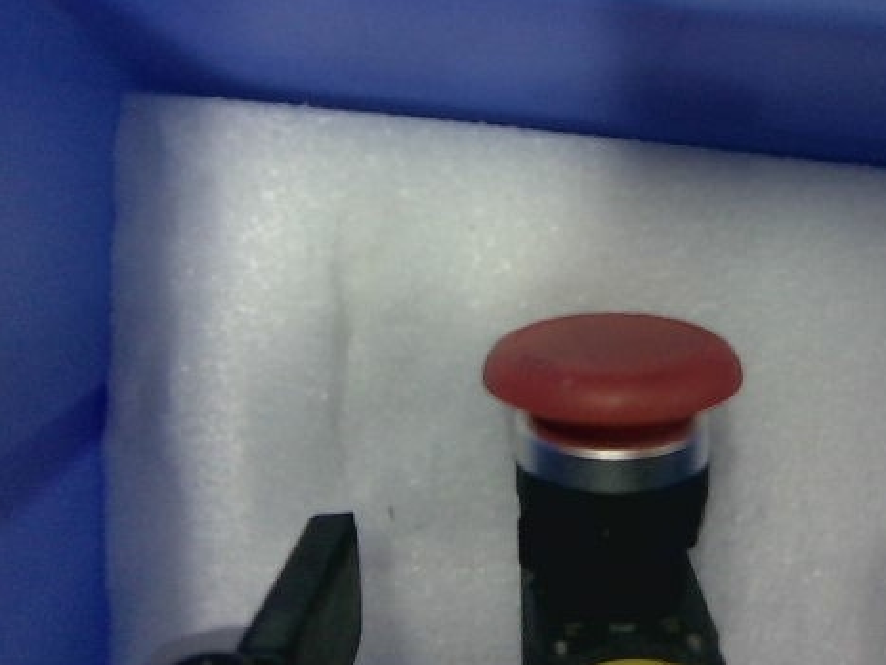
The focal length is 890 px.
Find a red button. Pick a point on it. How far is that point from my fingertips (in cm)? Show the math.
Where the fingertips would meet: pixel (621, 533), depth: about 16.0 cm
Red button: pixel (611, 367), depth: about 13.1 cm
Forward = object depth - fingertip depth = 13.1 - 16.0 = -2.9 cm
Right of the fingertips: about -0.4 cm
Down from the fingertips: about -3.5 cm
Total distance = sqrt(forward^2 + right^2 + down^2) = sqrt((-2.9)^2 + (-0.4)^2 + (-3.5)^2) = 4.6 cm
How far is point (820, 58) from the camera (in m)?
0.126
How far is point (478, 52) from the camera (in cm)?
13.1
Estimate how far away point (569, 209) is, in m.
0.153
